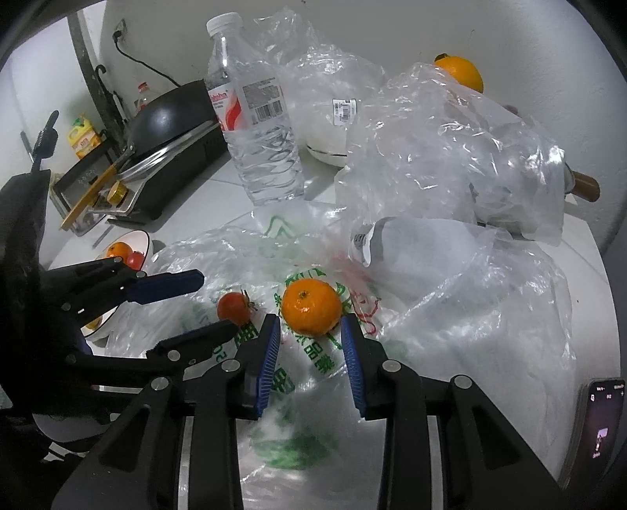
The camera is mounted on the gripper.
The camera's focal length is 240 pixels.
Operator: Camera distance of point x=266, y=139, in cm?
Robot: 20.1 cm
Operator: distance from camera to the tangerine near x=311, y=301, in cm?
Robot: 14.8 cm
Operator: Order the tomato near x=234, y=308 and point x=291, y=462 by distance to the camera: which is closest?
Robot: point x=291, y=462
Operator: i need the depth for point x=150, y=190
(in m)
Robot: 0.311 m
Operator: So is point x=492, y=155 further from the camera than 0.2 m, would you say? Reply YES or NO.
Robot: NO
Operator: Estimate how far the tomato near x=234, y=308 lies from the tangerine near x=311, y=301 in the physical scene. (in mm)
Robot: 64 mm
